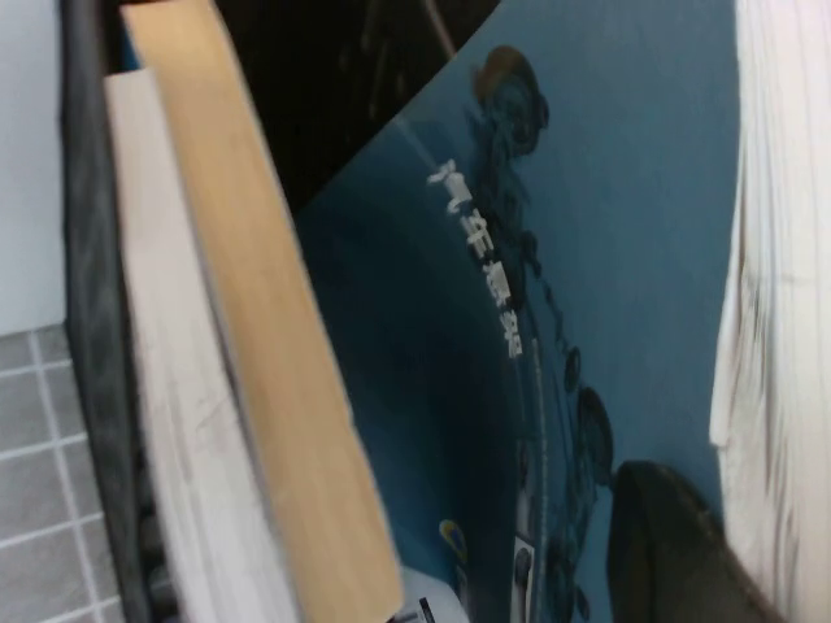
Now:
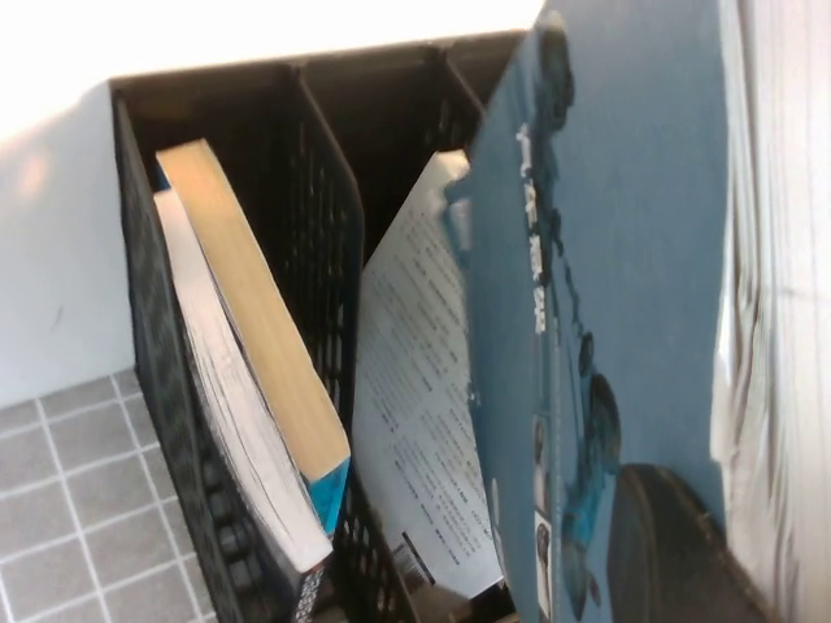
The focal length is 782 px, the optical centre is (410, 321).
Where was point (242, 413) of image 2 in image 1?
[222, 524]
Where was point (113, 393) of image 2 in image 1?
[30, 358]
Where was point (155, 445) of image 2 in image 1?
[80, 438]
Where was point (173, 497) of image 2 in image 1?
[96, 515]
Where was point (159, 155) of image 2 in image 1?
[128, 9]
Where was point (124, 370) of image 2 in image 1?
[48, 326]
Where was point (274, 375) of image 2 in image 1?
[289, 442]
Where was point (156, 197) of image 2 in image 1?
[113, 82]
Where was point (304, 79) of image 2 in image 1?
out of view
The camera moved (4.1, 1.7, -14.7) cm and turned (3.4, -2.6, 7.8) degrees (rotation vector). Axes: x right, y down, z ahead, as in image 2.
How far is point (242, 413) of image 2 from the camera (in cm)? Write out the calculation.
In image 1: (222, 524)
Lens distortion: small
With the camera's turn undone = (222, 524) rotated by (-3.4, 2.6, -7.8) degrees = (289, 594)
Disparity in y = 594 - 413 = 181 px
Pixels from centre = 594 - 321 = 273 px
Depth = (focal length * move down - pixels from centre * move ahead) / disparity = (782 * 1.7 - 273 * (-14.7)) / 181 = (1329.4 - (-4013.1)) / 181 = 5342.5 / 181 = 29.5 cm
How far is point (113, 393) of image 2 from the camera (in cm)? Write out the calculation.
In image 1: (30, 358)
Lens distortion: small
With the camera's turn undone = (30, 358) rotated by (-3.4, 2.6, -7.8) degrees = (82, 452)
Disparity in y = 452 - 393 = 59 px
Pixels from centre = 452 - 321 = 131 px
Depth = (focal length * move down - pixels from centre * move ahead) / disparity = (782 * 1.7 - 131 * (-14.7)) / 59 = (1329.4 - (-1925.7)) / 59 = 3255.1 / 59 = 55.2 cm
